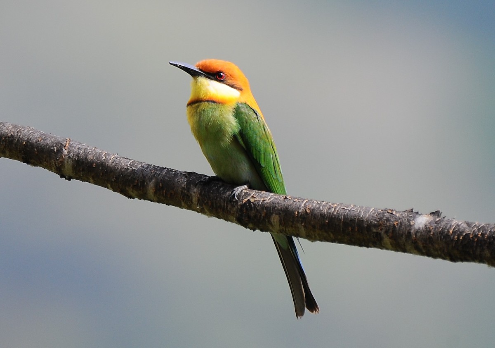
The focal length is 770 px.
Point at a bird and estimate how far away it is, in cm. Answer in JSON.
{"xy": [242, 150], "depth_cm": 47.5}
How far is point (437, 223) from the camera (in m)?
0.361
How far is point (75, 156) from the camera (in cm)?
43.2
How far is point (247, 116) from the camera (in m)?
0.478
